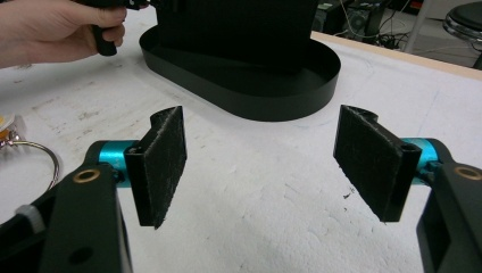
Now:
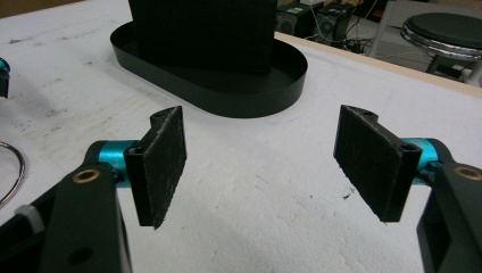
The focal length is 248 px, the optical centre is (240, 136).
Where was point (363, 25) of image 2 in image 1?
[398, 19]
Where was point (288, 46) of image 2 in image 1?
[318, 43]
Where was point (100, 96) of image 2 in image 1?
[129, 98]
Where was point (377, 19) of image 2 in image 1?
[415, 12]
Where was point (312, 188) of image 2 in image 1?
[346, 199]
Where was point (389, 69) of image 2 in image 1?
[433, 67]
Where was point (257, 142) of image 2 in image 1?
[286, 148]
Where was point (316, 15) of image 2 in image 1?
[347, 10]
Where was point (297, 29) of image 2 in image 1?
[326, 25]
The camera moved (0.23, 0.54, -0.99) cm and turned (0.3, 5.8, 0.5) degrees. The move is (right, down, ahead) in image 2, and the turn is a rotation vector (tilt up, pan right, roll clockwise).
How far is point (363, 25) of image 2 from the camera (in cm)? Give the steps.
Match in image 1: (398, 19)
Lens distortion: small
Corrected for the turn = (398, 19) rotated by (-0.3, -5.8, -0.5) degrees = (363, 26)
Parallax in y = 26 − 25 = 1 px, too small to triangulate
Depth ≈ 220.6 cm
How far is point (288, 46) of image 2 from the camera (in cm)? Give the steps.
Match in image 1: (318, 43)
Lens distortion: small
Corrected for the turn = (318, 43) rotated by (-0.3, -5.8, -0.5) degrees = (290, 46)
Parallax in x = 290 − 288 = 2 px, too small to triangulate
Depth ≈ 32.9 cm
